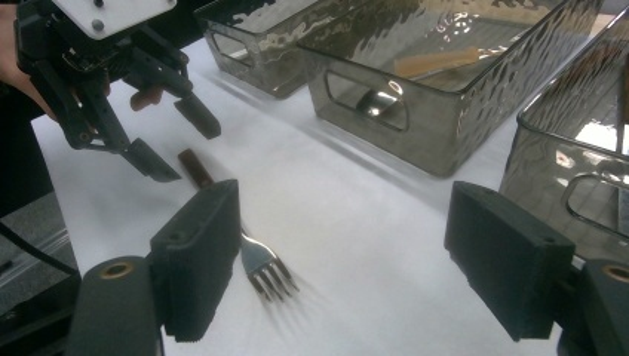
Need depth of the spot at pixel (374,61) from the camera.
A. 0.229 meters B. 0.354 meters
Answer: B. 0.354 meters
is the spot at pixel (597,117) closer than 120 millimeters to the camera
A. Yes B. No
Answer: B. No
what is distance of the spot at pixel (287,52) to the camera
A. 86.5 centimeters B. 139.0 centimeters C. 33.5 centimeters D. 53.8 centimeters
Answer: C. 33.5 centimeters
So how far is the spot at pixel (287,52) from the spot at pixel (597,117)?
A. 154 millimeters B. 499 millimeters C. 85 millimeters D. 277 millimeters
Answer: D. 277 millimeters
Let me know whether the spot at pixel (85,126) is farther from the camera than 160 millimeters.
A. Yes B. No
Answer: A. Yes
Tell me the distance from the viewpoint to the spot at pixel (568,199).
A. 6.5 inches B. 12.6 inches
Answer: A. 6.5 inches
